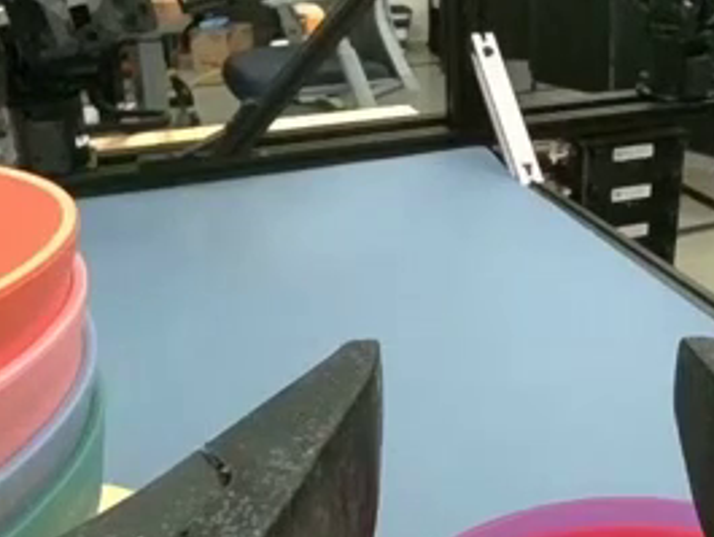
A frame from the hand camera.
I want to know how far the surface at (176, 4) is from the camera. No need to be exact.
About 24 in.
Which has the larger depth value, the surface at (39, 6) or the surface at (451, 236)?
The surface at (451, 236).
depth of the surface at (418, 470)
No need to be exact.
About 16 in.
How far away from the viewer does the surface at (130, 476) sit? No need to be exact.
About 16 in.
